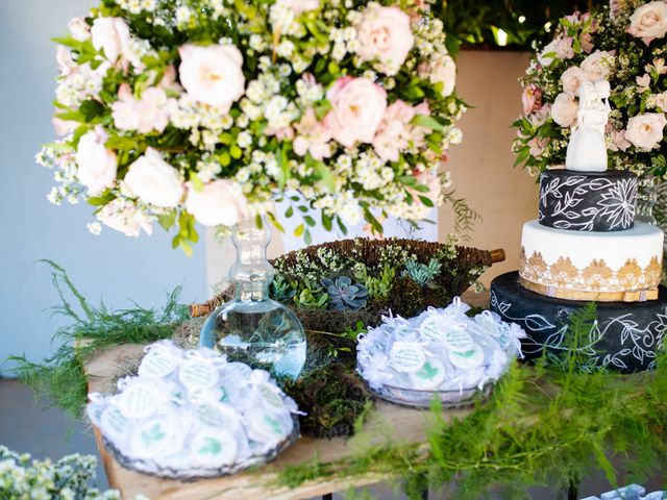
Q: Measured side to side, is the printed favor tag at pixel [214, 448] larger than 8 cm?
A: No
Q: In terms of distance to the camera, which is greater: the bride and groom cake topper or the printed favor tag at pixel [214, 448]?
A: The bride and groom cake topper
Q: Where along the depth axis is the white cake tier at pixel [592, 263], counting from the camera?
A: Roughly 158 cm
Q: The length of the bride and groom cake topper is what?
A: Roughly 14 cm
Q: Could you tell me the width of the round glass vase at pixel [255, 311]?
A: Roughly 12 cm
Q: Estimate how far from the lens the black cake tier at pixel [603, 341] is.
A: Roughly 157 cm
Q: So how far is the black cake tier at pixel [603, 341] from the printed favor tag at pixel [214, 448]?
A: Roughly 62 cm
